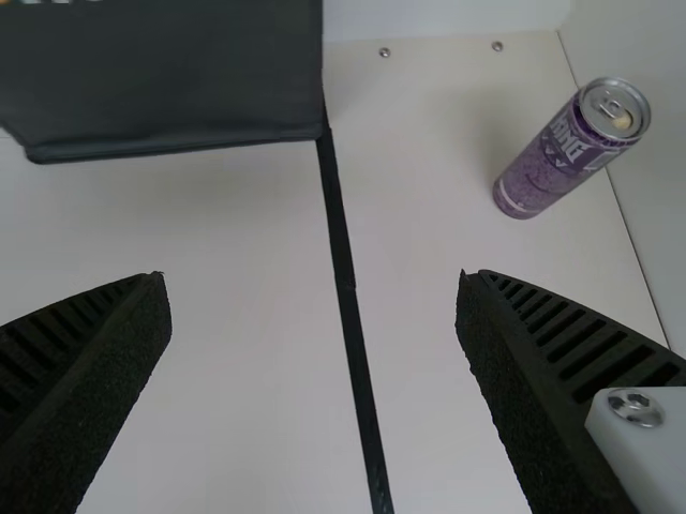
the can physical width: 6 cm
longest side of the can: 16 cm
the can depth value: 30 cm
